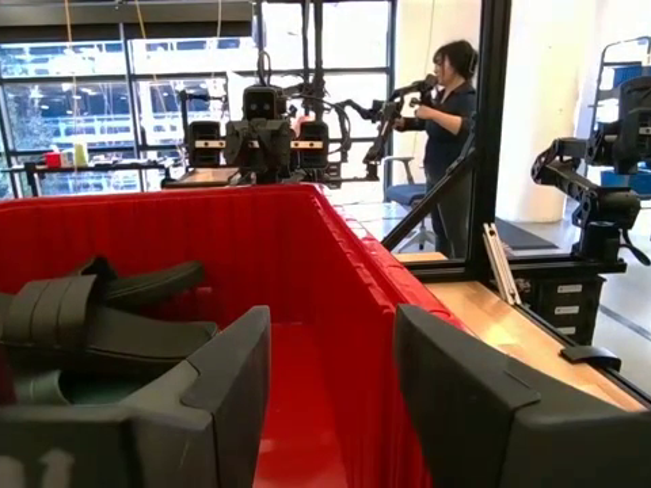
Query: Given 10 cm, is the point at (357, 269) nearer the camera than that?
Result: no
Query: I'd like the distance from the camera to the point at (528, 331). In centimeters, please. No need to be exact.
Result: The depth is 63 cm.
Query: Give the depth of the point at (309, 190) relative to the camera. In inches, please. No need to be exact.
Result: It's roughly 22 in from the lens.
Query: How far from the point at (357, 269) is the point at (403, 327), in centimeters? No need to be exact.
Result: About 18 cm, straight-line.
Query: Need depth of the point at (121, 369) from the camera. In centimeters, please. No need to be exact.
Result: Looks like 43 cm.
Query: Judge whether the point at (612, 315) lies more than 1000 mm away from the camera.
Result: yes
